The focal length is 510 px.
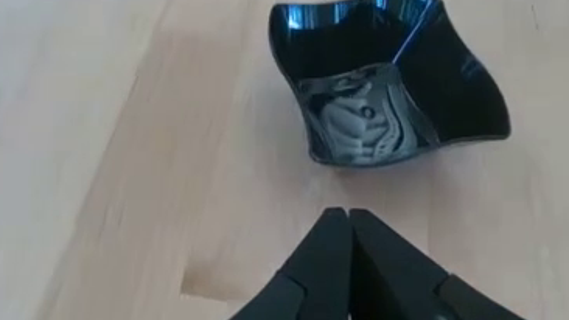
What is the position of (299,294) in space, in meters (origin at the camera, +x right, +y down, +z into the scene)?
(0.002, 0.018, 0.068)

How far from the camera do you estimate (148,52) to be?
261mm

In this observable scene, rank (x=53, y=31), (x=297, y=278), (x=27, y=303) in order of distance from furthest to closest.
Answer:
1. (x=53, y=31)
2. (x=27, y=303)
3. (x=297, y=278)

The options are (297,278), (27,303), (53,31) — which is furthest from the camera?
(53,31)

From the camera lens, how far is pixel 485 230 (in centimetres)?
22.9

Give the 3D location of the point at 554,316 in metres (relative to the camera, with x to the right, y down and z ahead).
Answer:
(0.114, 0.066, 0.209)

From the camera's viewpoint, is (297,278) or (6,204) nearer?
(297,278)

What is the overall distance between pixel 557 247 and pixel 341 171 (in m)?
0.106

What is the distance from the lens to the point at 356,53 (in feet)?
0.802

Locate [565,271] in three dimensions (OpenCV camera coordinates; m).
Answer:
(0.127, 0.050, 0.223)

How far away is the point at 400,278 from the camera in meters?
0.073

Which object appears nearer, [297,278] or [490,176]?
[297,278]

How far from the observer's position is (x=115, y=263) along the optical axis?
0.205 meters

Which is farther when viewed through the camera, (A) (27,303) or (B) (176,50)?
(B) (176,50)

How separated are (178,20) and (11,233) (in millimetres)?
135

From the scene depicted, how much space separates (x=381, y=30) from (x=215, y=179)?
10.7cm

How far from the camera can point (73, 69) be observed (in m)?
0.249

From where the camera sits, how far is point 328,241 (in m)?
0.087

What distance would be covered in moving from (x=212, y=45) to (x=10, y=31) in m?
0.100

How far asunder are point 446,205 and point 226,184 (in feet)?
0.337

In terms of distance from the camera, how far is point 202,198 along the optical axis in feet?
0.737

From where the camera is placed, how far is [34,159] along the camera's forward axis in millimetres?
224

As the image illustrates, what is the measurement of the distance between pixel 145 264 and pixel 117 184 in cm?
4.1
